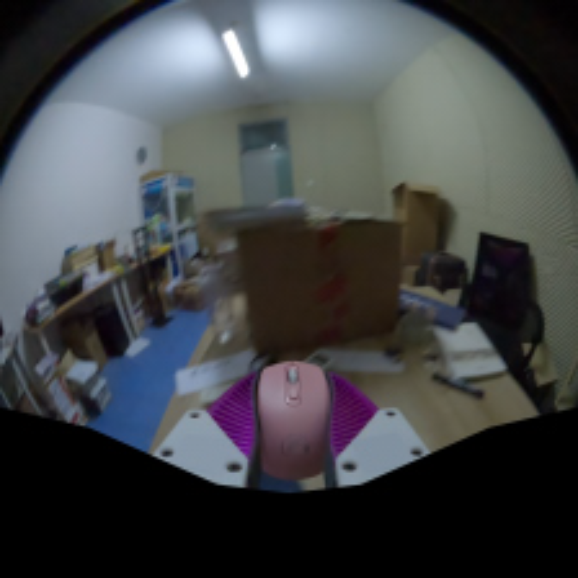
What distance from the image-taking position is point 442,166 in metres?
1.640

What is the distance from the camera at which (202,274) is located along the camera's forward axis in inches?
22.82

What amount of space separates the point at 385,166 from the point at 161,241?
3.682 m

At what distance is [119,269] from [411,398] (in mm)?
2473

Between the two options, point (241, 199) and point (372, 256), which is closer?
point (372, 256)

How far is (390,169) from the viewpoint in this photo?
290.3 centimetres

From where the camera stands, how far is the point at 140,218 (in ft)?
9.083

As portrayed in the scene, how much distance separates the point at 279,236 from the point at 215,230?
0.145 m

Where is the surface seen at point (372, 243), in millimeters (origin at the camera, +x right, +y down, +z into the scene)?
(197, -105, 502)

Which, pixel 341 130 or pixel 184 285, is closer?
pixel 184 285

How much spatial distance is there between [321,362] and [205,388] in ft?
0.888

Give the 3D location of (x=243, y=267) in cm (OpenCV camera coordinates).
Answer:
(-9.7, -4.5, 47.4)

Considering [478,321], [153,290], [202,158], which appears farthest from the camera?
[202,158]

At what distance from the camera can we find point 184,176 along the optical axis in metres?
3.022

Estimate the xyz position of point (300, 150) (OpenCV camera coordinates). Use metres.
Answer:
(0.185, -2.267, 3.233)

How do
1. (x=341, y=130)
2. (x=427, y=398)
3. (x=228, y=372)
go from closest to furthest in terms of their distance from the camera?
(x=427, y=398), (x=228, y=372), (x=341, y=130)

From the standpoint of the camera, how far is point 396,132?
2.397m

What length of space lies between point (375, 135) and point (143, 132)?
13.162 feet

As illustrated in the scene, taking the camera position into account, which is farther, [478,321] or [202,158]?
[202,158]

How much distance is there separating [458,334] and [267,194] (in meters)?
3.547

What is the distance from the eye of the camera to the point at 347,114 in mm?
2936

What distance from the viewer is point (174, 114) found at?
9.171 ft

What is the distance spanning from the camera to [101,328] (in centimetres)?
152.6
